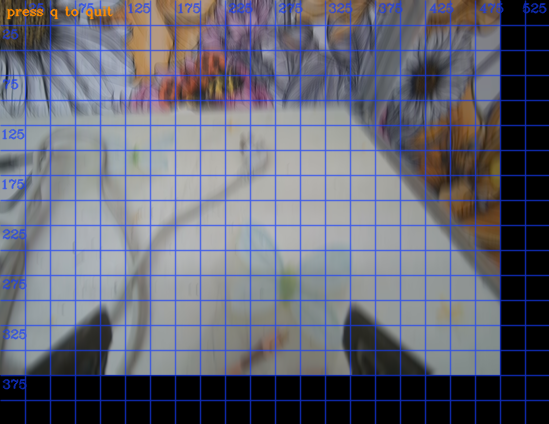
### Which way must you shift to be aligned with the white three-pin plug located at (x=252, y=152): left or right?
Right.

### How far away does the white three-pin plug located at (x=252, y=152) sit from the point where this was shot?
28.2 centimetres.

